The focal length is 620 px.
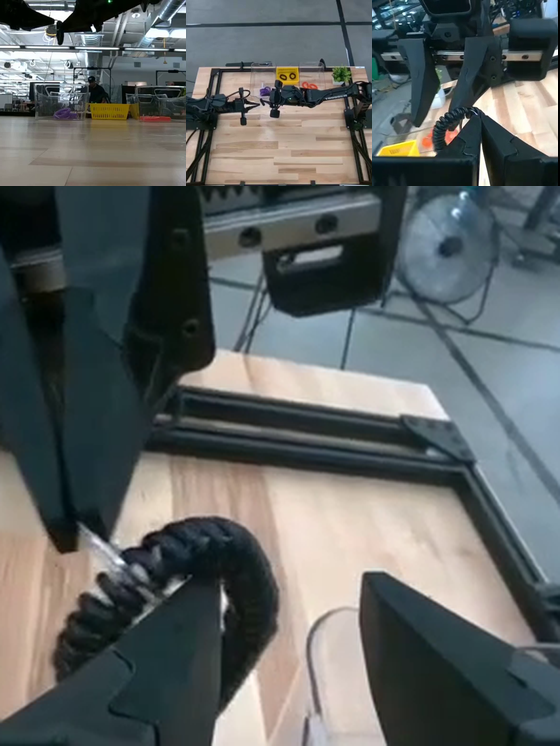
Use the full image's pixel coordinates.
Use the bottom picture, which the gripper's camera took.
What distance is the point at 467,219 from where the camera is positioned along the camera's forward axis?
10.933 ft

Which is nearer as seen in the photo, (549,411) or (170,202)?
(170,202)

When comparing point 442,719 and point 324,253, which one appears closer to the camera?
point 442,719

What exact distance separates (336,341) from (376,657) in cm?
274.8

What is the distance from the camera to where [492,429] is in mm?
2595

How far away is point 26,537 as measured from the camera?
1.277 feet

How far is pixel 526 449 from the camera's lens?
8.338 ft

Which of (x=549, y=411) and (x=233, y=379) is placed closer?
(x=233, y=379)

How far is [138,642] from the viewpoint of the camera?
7.5cm

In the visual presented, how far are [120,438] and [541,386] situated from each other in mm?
3219

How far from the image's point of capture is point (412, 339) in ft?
9.943

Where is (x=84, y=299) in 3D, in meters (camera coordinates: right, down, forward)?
(-0.041, -0.035, 0.129)

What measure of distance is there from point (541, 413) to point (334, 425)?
8.298ft

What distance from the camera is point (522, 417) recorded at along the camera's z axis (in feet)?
9.031

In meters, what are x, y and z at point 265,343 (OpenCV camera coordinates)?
(-0.063, -0.500, 2.553)

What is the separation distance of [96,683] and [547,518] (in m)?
2.349

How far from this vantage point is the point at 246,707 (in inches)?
13.79
